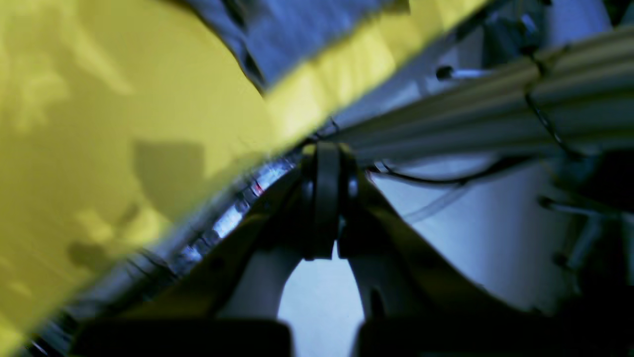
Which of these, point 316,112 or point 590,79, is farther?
point 316,112

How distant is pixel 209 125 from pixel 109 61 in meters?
0.07

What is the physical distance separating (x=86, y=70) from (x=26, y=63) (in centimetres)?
3.2

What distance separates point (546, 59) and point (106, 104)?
0.33 m

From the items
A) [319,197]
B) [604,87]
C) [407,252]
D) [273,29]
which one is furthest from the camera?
[273,29]

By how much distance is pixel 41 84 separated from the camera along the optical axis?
0.17 m

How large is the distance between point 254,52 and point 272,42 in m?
0.02

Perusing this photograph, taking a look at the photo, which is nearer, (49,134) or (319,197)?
(319,197)

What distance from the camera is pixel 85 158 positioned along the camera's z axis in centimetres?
17.7

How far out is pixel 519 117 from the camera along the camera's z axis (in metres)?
0.20

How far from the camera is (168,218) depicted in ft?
0.65

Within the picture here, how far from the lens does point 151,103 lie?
190 mm

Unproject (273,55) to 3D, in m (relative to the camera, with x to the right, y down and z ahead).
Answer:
(-0.040, -0.103, 0.219)

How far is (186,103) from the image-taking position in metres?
0.20

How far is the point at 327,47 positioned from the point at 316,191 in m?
0.20

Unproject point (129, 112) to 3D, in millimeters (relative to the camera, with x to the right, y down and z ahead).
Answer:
(-134, -48, 185)

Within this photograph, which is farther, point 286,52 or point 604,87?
point 286,52

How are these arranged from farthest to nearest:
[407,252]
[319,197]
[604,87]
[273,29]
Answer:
[273,29]
[604,87]
[319,197]
[407,252]

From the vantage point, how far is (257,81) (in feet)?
0.72

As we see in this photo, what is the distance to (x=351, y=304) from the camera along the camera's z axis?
0.96 metres

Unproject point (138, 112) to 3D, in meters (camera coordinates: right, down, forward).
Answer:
(-0.129, -0.048, 0.187)

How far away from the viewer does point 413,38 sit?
0.930 feet

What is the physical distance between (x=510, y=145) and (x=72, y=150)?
0.32 m
